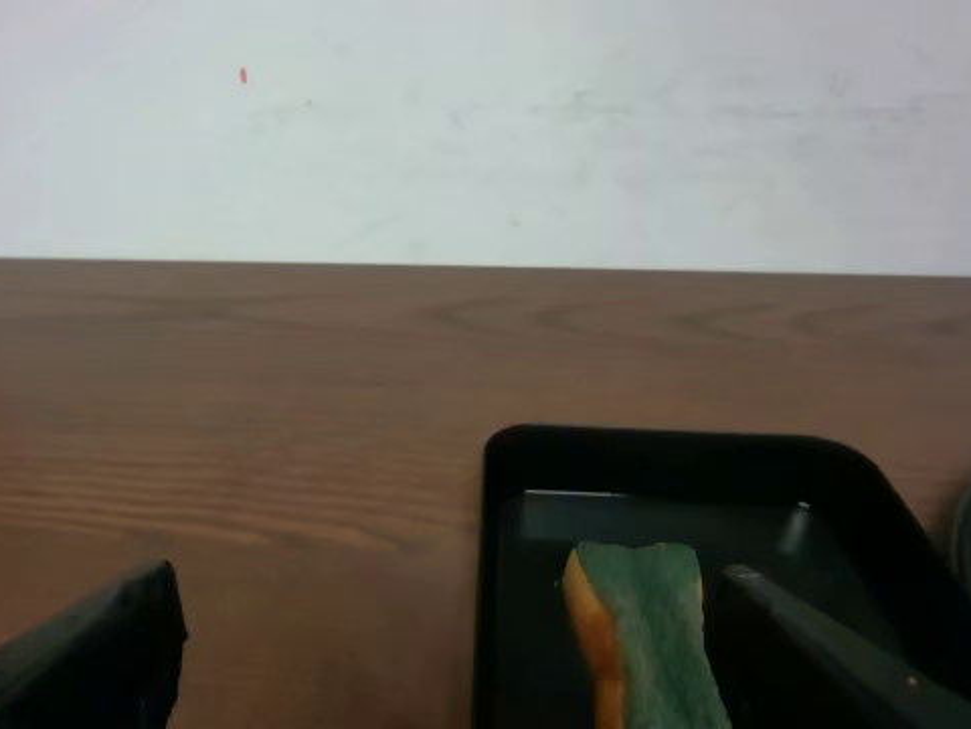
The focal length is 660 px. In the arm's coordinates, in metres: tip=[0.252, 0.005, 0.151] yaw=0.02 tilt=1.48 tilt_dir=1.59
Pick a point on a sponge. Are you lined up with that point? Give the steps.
Sponge: pixel (644, 638)
Going straight down, the gripper lands: below the image
Error right in the image ≈ 0.077 m
Error up in the image ≈ 0.092 m
Image right, in the arm's axes = (cos(yaw), sin(yaw)) = (cos(0.02), sin(0.02)) = (1.000, 0.020)
Image up, in the arm's axes = (-sin(yaw), cos(yaw)) = (-0.020, 1.000)
Move = error right · image right + error up · image up = 0.077 · (1.000, 0.020) + 0.092 · (-0.020, 1.000) = (0.075, 0.094) m
Target = tip + move = (0.252, 0.005) + (0.075, 0.094) = (0.327, 0.099) m
Distance to move = √(0.075² + 0.094²) = 0.120 m
Lined up (within 0.02 m)? 0.120 ≥ 0.02, so no
